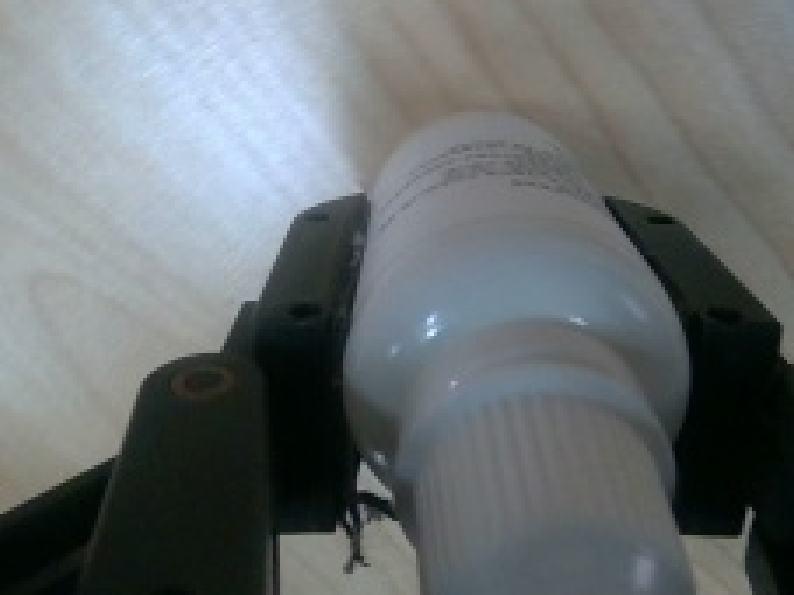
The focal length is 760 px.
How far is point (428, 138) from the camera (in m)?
0.11
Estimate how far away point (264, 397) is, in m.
0.07
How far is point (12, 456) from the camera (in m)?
0.15
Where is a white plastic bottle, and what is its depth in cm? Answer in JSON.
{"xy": [515, 358], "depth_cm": 6.5}
